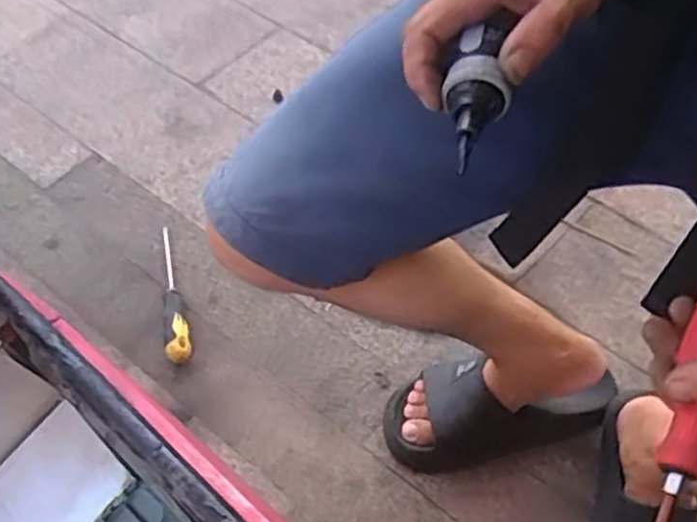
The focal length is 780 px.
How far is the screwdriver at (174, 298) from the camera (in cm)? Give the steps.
Edges: (168, 227), (171, 363)
True size across the line of sight ~ 17.3 cm
Size in the image = sqrt((171 - 168)**2 + (363 - 227)**2) = 136 px
Depth = focal length * true size / size in the image = 780 * 17.3 / 136 = 99.2 cm
